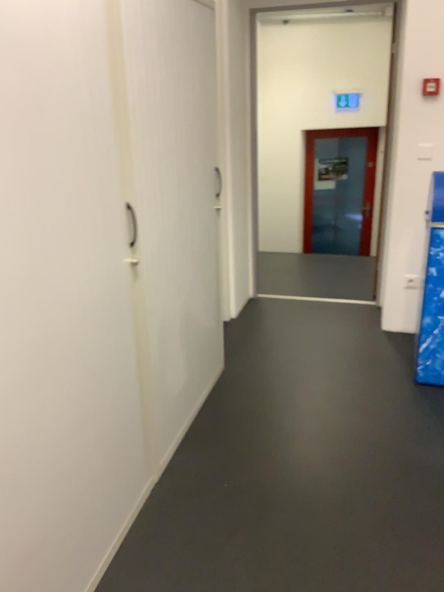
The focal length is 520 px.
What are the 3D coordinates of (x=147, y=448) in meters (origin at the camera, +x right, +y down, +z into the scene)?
(-0.30, 0.61, 2.08)

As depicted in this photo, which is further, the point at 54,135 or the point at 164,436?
the point at 164,436

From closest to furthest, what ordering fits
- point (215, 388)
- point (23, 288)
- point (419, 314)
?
1. point (23, 288)
2. point (419, 314)
3. point (215, 388)

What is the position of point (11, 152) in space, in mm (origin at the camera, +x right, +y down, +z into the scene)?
(-456, -311, 1130)

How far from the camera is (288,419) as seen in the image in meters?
2.54

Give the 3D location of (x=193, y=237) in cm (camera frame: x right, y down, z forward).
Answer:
(-14, -28, 251)

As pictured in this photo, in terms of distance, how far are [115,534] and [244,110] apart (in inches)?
106

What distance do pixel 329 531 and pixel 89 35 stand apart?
5.86ft

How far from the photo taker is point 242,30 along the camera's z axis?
3391 mm

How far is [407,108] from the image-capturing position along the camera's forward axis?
303 cm

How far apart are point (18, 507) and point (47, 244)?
0.64m

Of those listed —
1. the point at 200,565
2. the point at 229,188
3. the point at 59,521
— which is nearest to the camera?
the point at 59,521

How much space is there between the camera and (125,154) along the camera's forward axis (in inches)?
66.1

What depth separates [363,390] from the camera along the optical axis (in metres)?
2.78

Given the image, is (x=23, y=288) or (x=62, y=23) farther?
(x=62, y=23)

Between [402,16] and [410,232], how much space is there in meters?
1.25

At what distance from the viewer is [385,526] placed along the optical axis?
188 centimetres

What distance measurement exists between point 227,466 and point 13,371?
126cm

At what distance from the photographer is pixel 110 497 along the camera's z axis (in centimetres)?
178

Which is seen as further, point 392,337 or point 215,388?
point 392,337

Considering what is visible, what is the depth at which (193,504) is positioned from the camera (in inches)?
79.4

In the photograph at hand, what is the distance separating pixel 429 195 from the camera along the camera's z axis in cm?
301

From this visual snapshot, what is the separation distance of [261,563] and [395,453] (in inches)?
32.7
